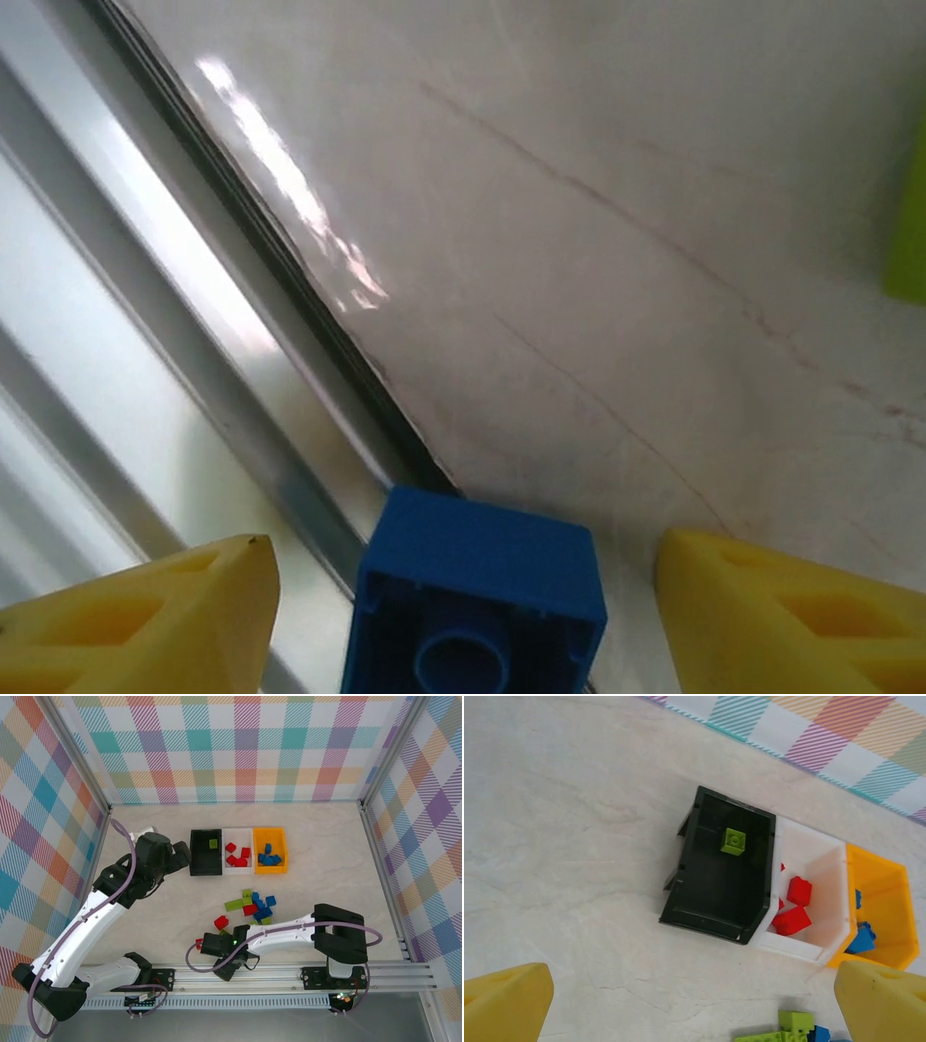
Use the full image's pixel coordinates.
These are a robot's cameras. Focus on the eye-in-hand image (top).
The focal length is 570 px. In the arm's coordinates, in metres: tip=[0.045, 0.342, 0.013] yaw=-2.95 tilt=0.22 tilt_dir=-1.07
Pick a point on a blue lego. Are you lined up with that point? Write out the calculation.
Blue lego: at (476, 596)
Going straight down, the gripper lands at: (465, 563)
Offset right in the picture ~ 0.003 m
Offset up in the picture ~ 0.006 m (as if seen from straight overhead; perspective puts the point's pixel below the landing spot)
Picture right, in the arm's axes = (cos(yaw), sin(yaw)) = (cos(-2.95), sin(-2.95)) = (-0.982, -0.190)
Picture up, in the arm's axes = (-sin(yaw), cos(yaw)) = (0.190, -0.982)
Move = offset right * picture right + offset up * picture up = 0.003 * (-0.982, -0.190) + 0.006 * (0.190, -0.982) = (-0.002, -0.006) m
Target = tip + move = (0.045, 0.342) + (-0.002, -0.006) = (0.043, 0.336) m
Distance to move = sqrt((-0.002)**2 + (-0.006)**2) = 0.006 m
Lined up (within 0.02 m)? 0.006 < 0.02, so yes
